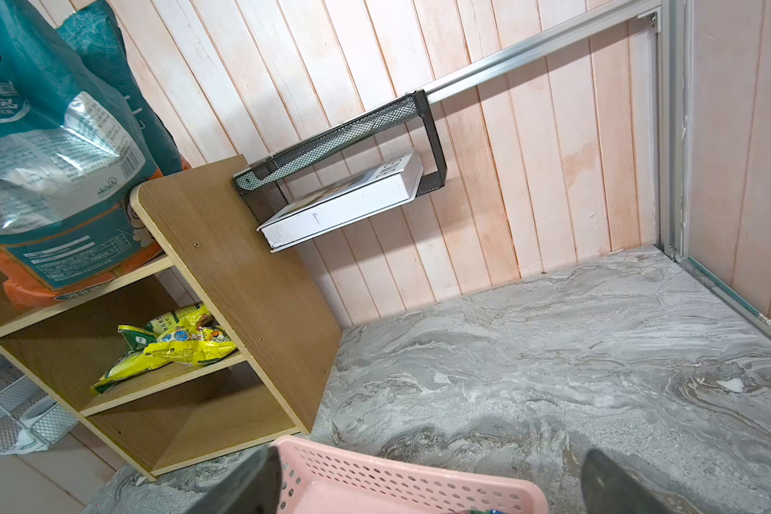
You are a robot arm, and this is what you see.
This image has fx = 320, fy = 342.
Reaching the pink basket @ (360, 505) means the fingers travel 8.6 centimetres to the left, 31.0 centimetres down and 17.3 centimetres forward.
